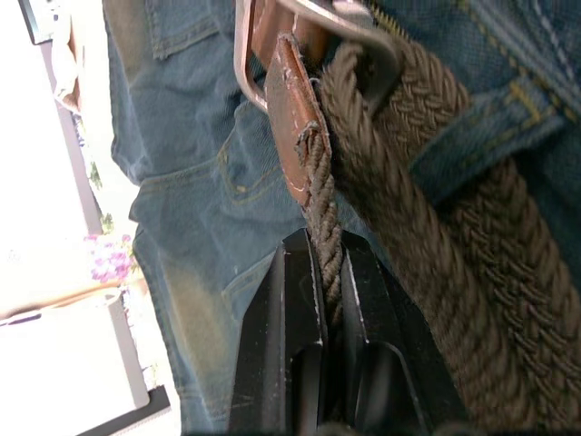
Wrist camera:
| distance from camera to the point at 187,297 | 318 mm |
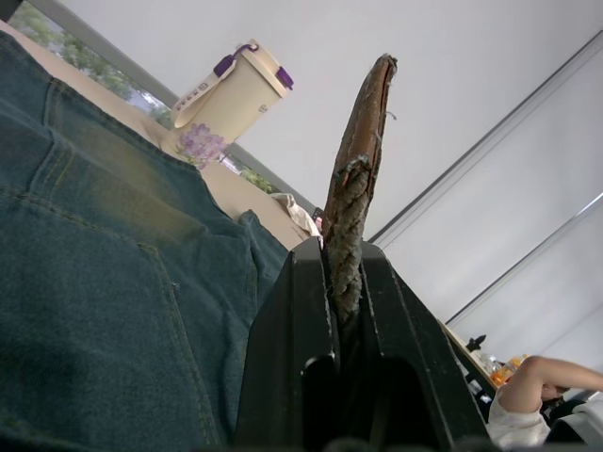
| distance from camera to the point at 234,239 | 387 mm |
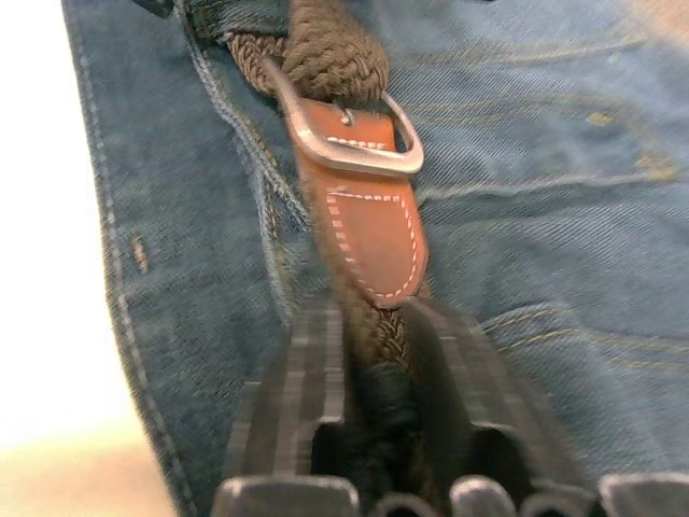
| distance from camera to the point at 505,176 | 140 mm |
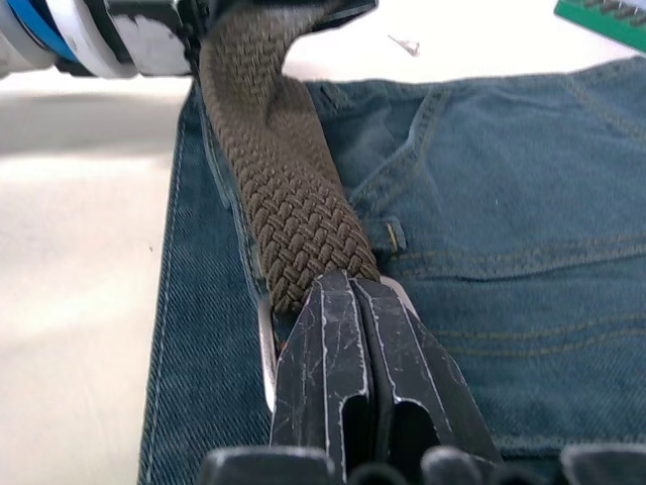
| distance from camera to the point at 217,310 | 134 mm |
